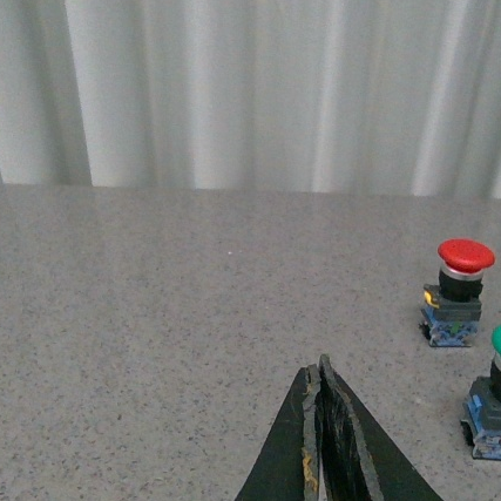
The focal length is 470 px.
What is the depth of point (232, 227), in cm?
54.8
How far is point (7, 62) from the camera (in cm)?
57.9
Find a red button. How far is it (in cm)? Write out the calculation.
Position in the image: (462, 254)
Edges: (439, 255), (494, 255)
Apparent size = 494 − 439 = 55 px
Physical size ≈ 3.7 cm
Depth = focal length × physical size / apparent size = 470 × 3.7 / 55 = 31.6 cm
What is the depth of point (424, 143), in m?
0.616
